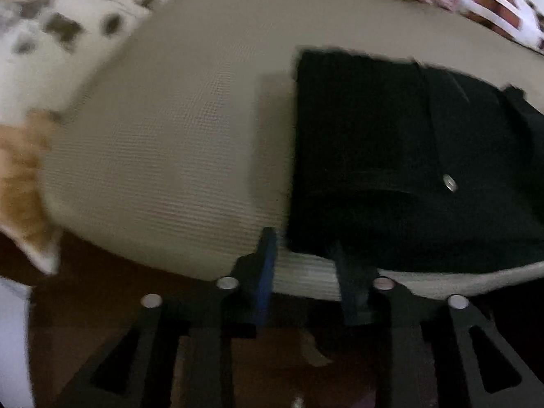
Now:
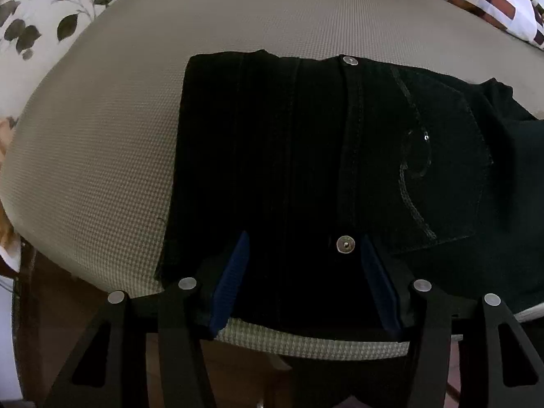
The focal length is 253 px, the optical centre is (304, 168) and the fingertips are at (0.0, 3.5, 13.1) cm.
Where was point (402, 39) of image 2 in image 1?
[428, 50]
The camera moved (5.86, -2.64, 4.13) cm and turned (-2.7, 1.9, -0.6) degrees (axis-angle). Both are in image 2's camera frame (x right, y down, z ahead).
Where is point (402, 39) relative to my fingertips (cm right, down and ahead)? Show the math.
Match in image 1: (428, 50)
Lens distortion: too large to triangulate
Depth ~ 26.1 cm
Right of the camera ~ 12.0 cm
Down from the camera ~ -15.6 cm
Offset = (right, down, depth) - fingertips = (12.0, -15.6, 26.1) - (0.0, 3.5, 13.1) = (12.0, -19.1, 13.0) cm
Between the fingers? no
